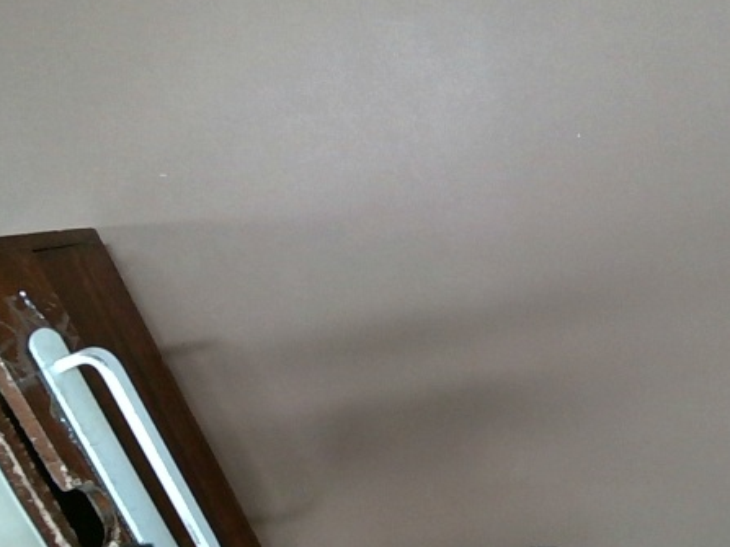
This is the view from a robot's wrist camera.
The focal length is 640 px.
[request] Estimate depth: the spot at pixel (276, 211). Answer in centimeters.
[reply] 53.6 centimetres.
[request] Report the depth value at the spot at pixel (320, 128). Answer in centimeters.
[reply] 52.3 centimetres.
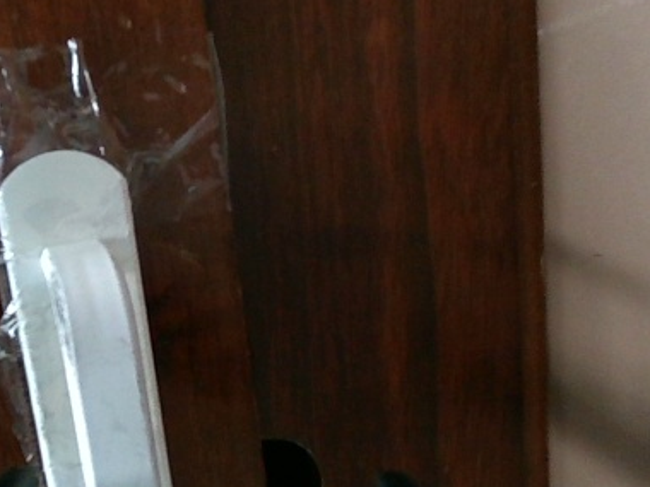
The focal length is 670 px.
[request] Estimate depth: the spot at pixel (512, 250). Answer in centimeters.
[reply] 24.7 centimetres.
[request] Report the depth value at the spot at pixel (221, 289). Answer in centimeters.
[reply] 17.4 centimetres.
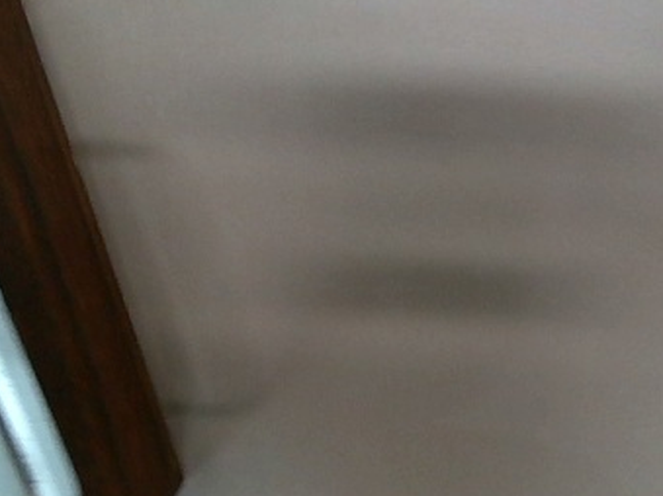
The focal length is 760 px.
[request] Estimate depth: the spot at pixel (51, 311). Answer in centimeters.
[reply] 42.6 centimetres.
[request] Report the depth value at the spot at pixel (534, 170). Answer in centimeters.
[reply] 41.2 centimetres.
